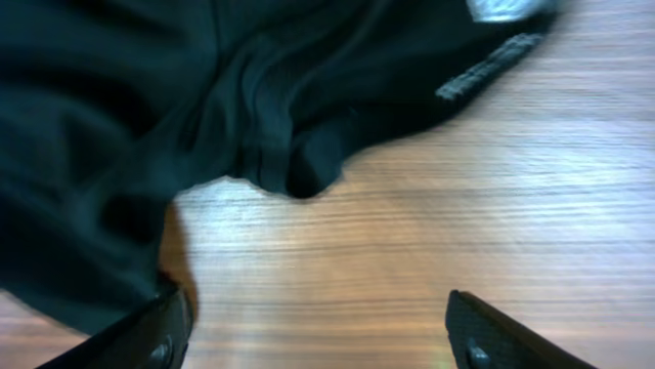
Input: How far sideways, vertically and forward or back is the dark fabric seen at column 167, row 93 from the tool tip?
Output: 6.9 centimeters to the left, 4.7 centimeters up and 7.6 centimeters forward to reach the dark fabric seen at column 167, row 93.
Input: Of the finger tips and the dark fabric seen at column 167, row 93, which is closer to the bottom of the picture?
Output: The finger tips are closer to the bottom edge than the dark fabric seen at column 167, row 93.
